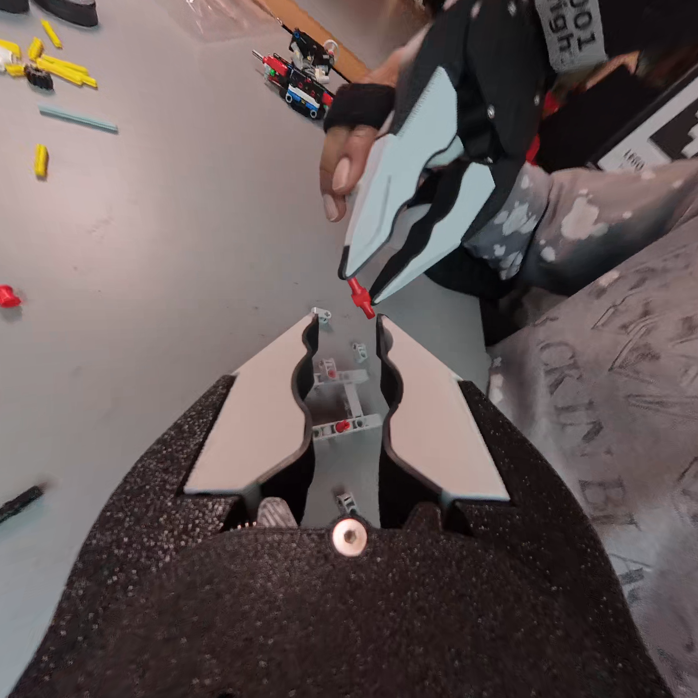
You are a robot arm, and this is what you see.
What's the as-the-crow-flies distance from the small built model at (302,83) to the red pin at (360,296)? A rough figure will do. Roughly 14 inches
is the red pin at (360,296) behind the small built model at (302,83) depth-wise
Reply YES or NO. NO
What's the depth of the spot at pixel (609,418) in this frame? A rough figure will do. Roughly 9 inches
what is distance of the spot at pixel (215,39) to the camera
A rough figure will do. Roughly 14 inches
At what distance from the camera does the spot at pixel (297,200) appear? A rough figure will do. Roughly 11 inches
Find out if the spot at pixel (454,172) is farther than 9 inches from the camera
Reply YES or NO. NO
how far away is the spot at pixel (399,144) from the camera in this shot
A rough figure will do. Roughly 5 inches
